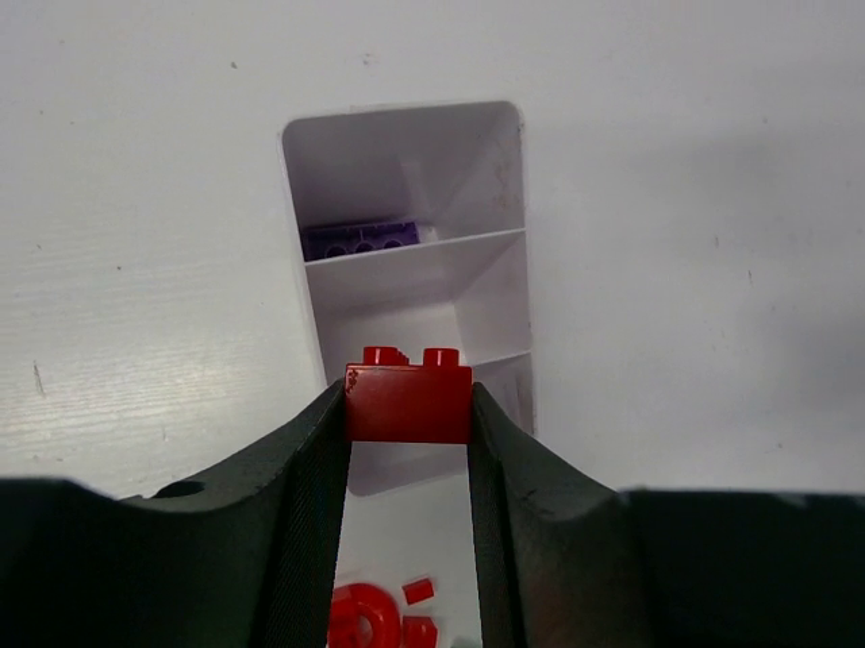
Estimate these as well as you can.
### With only the camera's flash as light, would the purple brick at pixel 338,239 receive more flash light than the red lego at pixel 400,401?
no

### For which would a laser rangefinder at the camera measure a longer light flight time: the purple brick at pixel 338,239 or the red lego at pixel 400,401?
the purple brick

